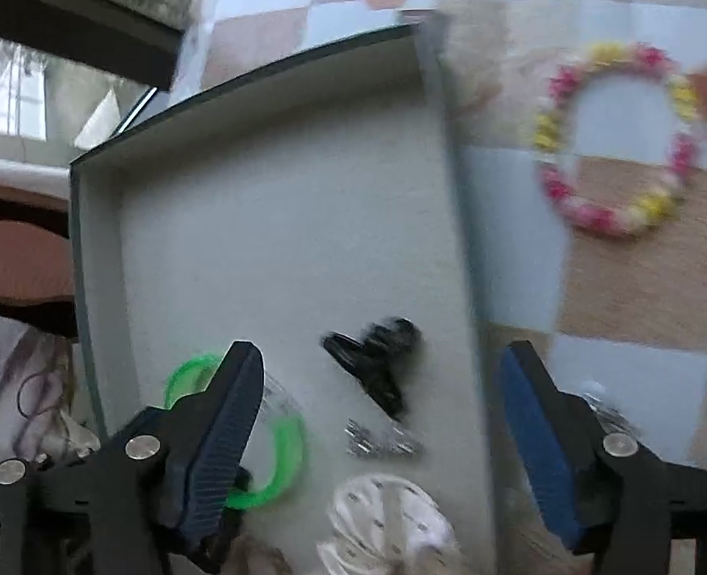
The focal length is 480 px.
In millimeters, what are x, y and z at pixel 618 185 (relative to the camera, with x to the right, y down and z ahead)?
(96, -35, 152)

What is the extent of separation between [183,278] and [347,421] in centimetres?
11.2

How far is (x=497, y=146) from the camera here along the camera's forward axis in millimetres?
172

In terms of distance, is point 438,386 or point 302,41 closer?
point 438,386

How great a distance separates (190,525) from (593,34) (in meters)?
0.20

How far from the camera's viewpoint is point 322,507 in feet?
0.69

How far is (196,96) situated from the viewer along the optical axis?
0.19 meters

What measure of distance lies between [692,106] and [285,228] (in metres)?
0.17

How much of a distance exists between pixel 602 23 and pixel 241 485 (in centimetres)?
26.6

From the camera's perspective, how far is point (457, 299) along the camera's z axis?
179mm

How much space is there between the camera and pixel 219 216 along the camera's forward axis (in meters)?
0.23

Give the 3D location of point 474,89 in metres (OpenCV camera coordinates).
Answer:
(0.047, -0.077, 0.174)

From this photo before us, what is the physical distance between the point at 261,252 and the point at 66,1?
0.55m

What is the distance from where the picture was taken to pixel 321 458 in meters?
0.21

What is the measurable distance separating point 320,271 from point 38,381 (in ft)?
1.60

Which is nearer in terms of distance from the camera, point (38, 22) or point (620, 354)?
point (620, 354)

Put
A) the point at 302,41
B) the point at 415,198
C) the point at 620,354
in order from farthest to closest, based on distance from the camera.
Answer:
the point at 302,41 > the point at 415,198 > the point at 620,354

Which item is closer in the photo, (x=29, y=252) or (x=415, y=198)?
(x=415, y=198)

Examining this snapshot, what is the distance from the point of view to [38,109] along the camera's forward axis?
1940 millimetres

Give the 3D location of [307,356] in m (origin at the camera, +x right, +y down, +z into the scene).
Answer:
(-0.020, 0.030, 0.209)

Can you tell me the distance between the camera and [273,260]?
0.21 m

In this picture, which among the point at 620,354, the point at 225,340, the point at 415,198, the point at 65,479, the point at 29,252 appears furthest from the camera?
the point at 29,252

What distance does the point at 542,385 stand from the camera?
0.09m
